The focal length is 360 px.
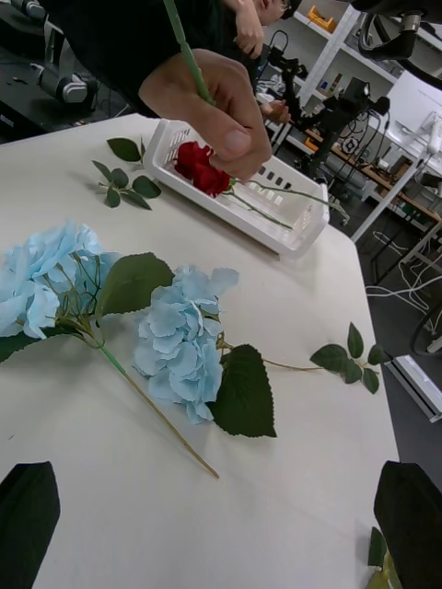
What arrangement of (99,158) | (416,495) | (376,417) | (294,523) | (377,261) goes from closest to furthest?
1. (416,495)
2. (294,523)
3. (376,417)
4. (99,158)
5. (377,261)

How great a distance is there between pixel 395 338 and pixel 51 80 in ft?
9.287

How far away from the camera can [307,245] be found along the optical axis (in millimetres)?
702

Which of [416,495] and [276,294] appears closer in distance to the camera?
[416,495]

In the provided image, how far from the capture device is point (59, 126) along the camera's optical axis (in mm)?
2022

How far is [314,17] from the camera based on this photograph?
4595 millimetres

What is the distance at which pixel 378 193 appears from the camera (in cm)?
503.6

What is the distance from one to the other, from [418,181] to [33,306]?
3.030 metres

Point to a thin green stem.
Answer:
(182, 41)

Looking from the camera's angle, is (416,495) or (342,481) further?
(342,481)

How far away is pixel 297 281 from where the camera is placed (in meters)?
0.710

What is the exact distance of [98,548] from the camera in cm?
25.5

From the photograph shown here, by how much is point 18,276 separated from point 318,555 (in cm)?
36.4

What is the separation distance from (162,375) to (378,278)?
3.380 metres

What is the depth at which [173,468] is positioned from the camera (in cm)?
32.3

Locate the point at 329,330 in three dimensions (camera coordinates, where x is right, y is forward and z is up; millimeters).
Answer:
(192, 629, -63)

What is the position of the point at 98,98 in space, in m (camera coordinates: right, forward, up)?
(-0.914, 2.709, 1.485)

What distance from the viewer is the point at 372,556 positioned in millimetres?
349
